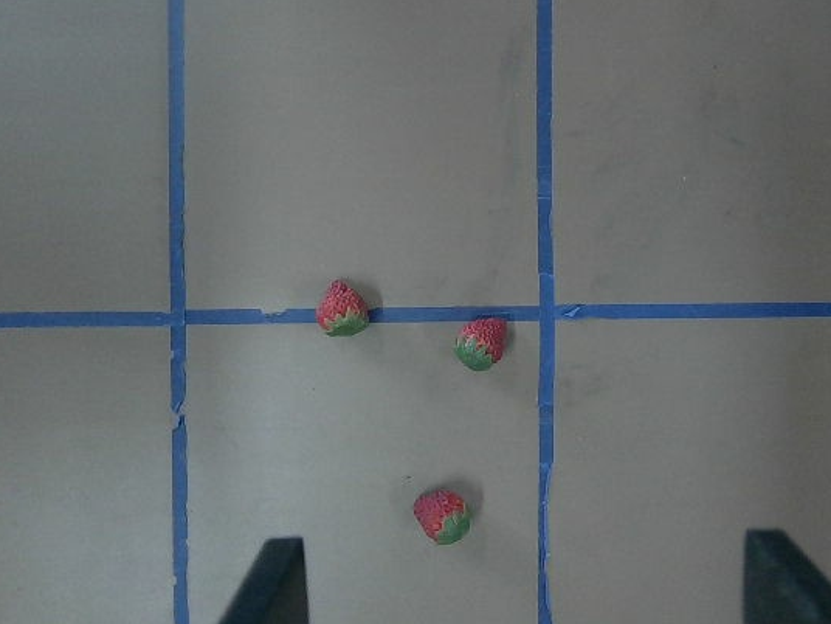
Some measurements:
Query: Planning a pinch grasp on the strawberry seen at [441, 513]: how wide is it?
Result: about 3.1cm
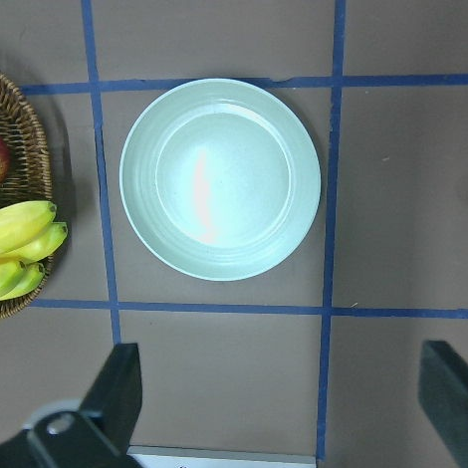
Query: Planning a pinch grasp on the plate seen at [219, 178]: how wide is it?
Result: about 19.8cm
